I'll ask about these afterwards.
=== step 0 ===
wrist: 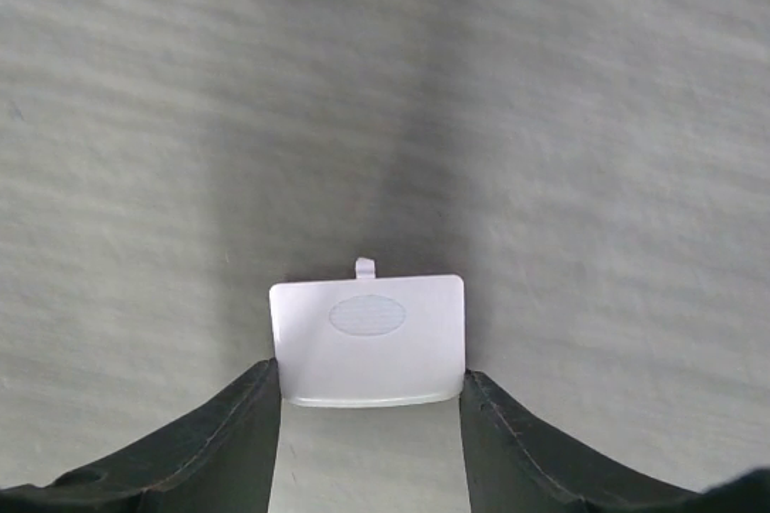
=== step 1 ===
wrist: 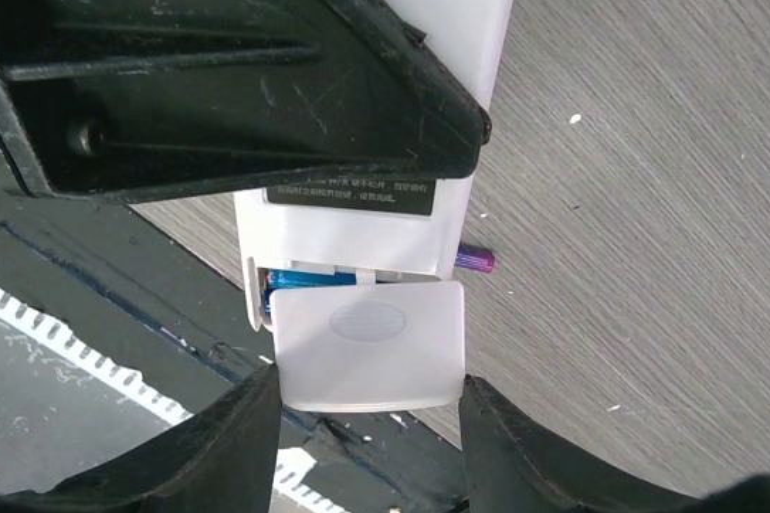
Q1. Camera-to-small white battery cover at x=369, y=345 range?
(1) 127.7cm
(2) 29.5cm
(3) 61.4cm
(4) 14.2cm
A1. (4)

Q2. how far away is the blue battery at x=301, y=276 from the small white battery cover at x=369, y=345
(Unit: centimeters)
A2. 2.4cm

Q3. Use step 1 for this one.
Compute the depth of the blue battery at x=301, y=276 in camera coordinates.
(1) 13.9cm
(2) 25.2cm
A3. (1)

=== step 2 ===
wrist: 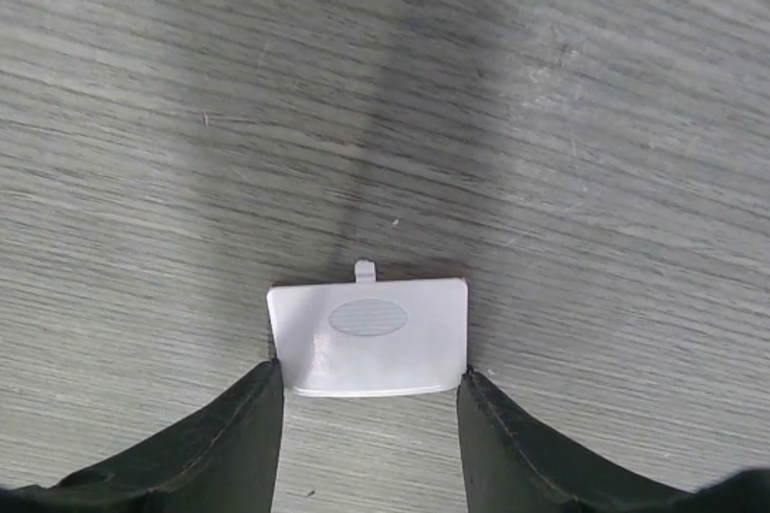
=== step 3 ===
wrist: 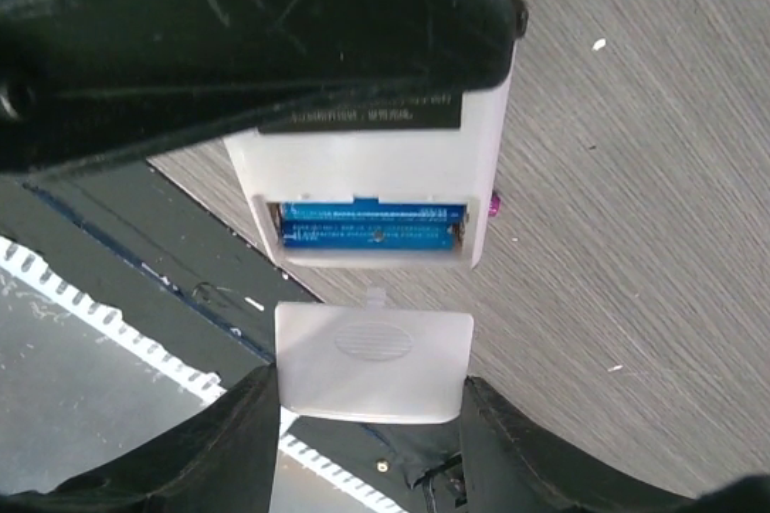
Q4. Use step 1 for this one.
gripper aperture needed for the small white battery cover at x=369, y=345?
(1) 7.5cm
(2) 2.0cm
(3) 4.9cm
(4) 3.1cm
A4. (3)

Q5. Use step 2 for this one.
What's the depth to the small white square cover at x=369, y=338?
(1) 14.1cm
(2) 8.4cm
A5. (1)

